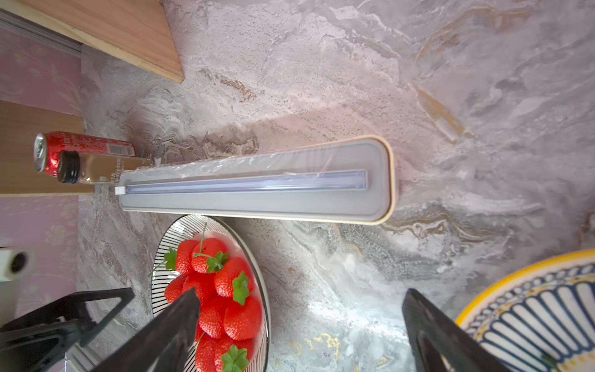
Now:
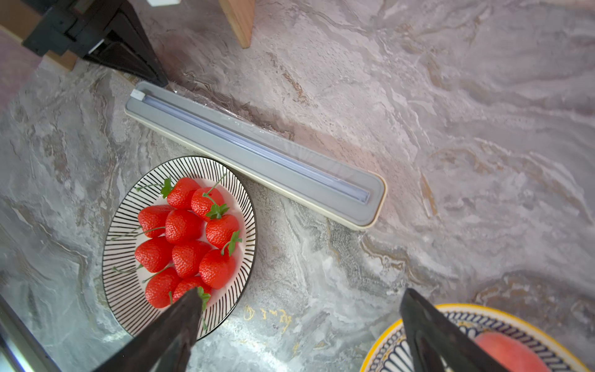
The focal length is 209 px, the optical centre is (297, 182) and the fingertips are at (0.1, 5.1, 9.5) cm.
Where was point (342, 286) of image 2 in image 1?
[377, 283]
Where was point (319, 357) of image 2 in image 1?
out of view
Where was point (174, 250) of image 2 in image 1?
[199, 316]
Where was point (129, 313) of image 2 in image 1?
out of view
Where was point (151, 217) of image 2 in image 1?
[172, 293]
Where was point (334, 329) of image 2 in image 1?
[390, 338]
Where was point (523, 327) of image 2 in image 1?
out of view
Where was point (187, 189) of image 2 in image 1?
[185, 253]
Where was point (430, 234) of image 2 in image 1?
[467, 164]
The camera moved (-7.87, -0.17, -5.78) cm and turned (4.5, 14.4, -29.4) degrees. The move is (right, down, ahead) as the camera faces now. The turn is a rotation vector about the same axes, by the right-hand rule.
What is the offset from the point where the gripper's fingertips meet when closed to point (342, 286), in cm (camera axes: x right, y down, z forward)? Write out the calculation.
In image 1: (377, 283)
Lens distortion: small
Without the rotation = (377, 283) rotated by (-4.5, -14.4, 29.4) degrees = (262, 314)
Disparity in x = 262 - 342 = -80 px
Pixels from centre = 262 - 297 = -35 px
Depth = (focal length * move right - pixels from centre * move ahead) / disparity = (209 * (-7.87) - (-35) * (-5.78)) / (-80) = (-1644.83 - 202.3) / (-80) = -1847.13 / (-80) = 23.1 cm
Right of the camera ~ 4.9 cm
Down from the camera ~ 10.6 cm
Offset = (right, down, depth) - fingertips = (4.9, 10.6, 23.1) - (0.1, 5.1, 9.5) = (4.8, 5.5, 13.6) cm
Between the fingers? no
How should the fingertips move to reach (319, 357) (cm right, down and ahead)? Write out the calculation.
In image 1: out of view, so can't triangulate
Depth ~ 22.6 cm
Right of the camera ~ 2.3 cm
Down from the camera ~ 17.7 cm
Offset = (right, down, depth) - fingertips = (2.3, 17.7, 22.6) - (0.1, 5.1, 9.5) = (2.2, 12.6, 13.1) cm
Between the fingers? no
